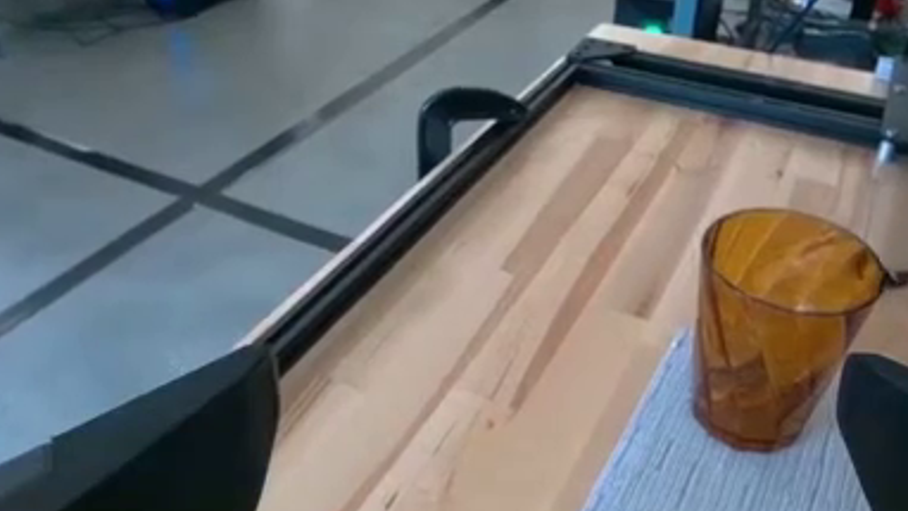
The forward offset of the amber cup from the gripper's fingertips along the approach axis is 31.7 cm.
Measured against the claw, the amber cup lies right.
